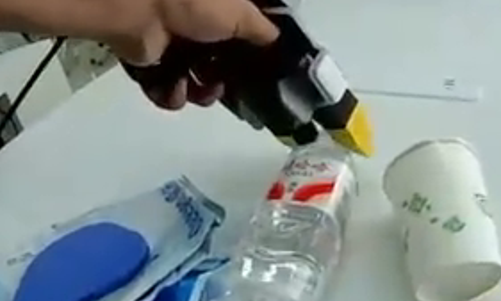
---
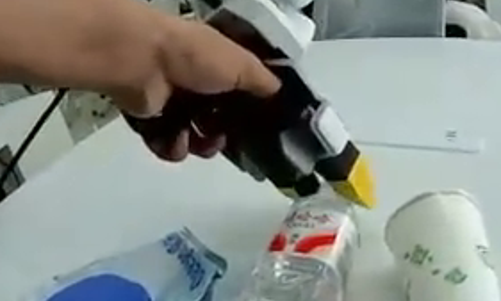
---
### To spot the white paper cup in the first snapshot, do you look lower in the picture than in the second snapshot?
no

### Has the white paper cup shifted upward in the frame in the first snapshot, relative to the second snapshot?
yes

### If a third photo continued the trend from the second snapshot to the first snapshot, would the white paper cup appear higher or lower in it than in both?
higher

